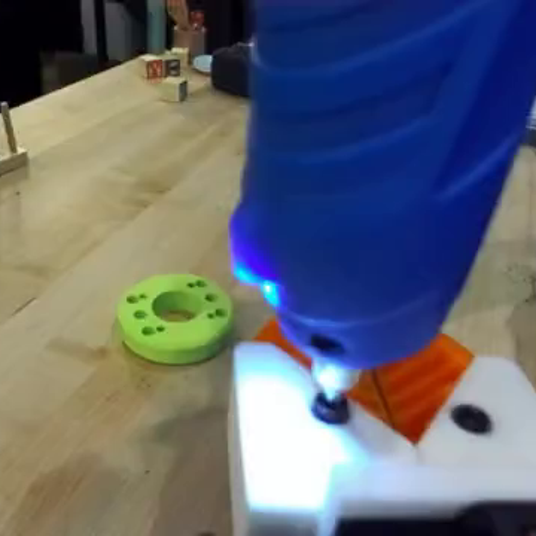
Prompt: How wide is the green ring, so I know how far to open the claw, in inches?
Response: 3.3 inches

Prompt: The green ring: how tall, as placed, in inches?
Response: 0.8 inches

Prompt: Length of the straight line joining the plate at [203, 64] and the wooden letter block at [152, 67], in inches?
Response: 4.1 inches

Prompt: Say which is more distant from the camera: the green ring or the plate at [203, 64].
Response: the plate

